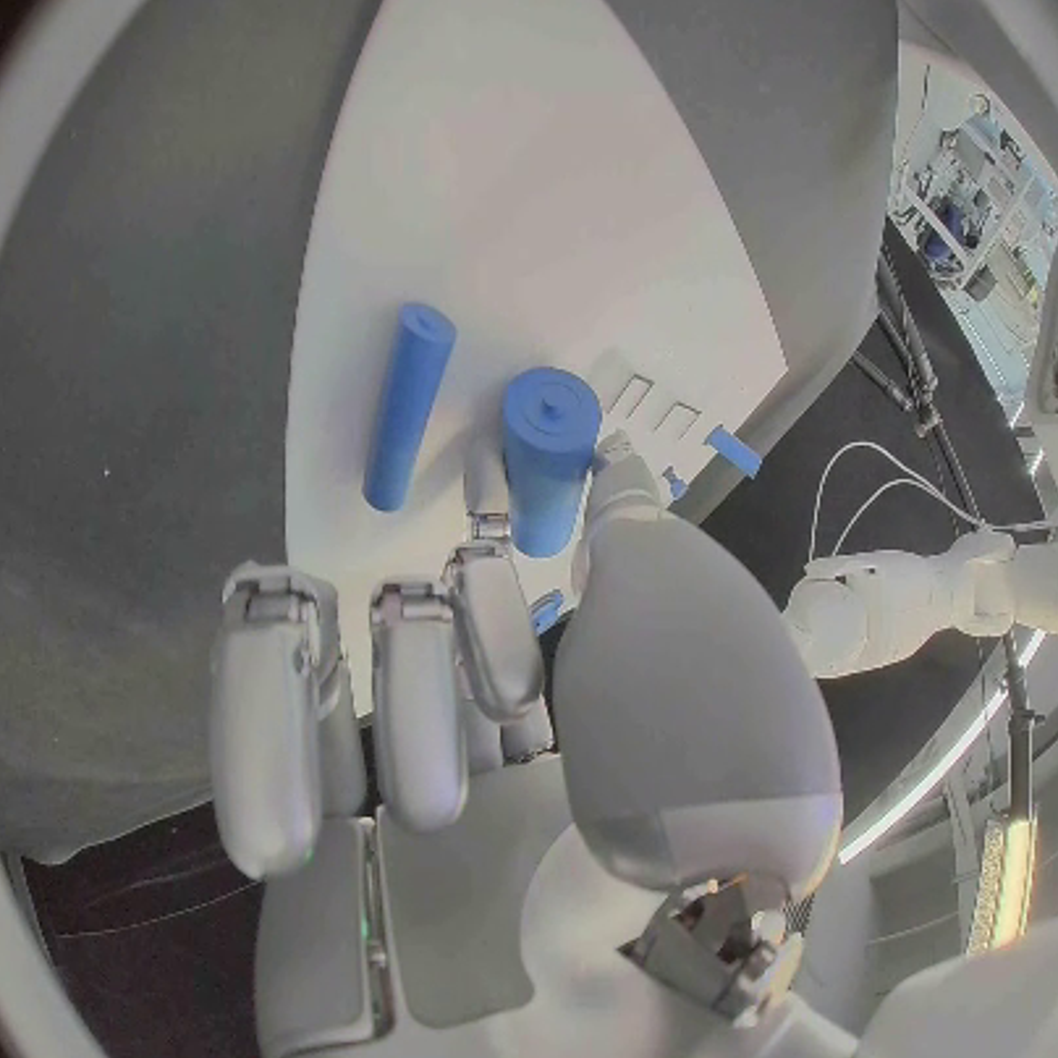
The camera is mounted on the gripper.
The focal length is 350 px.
Q1. How long is the thinner blue rod at its longest point?
A1. Roughly 1.9 inches

Q2. Quick one: depth of the thinner blue rod?
A2. Roughly 3.0 inches

